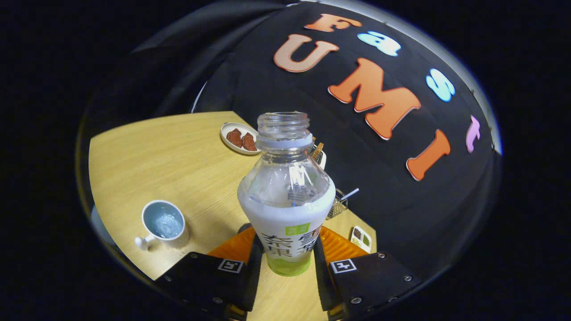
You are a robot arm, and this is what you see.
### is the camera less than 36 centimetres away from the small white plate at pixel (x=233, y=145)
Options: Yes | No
No

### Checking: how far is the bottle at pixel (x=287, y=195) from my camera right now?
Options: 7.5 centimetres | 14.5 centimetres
7.5 centimetres

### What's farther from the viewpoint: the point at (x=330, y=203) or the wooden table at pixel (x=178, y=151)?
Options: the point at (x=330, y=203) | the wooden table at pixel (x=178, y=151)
the wooden table at pixel (x=178, y=151)

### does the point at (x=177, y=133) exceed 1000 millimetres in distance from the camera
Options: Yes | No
No

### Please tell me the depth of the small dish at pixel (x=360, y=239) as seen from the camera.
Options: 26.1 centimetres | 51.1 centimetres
51.1 centimetres

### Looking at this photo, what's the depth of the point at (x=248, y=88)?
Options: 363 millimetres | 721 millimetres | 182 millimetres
721 millimetres

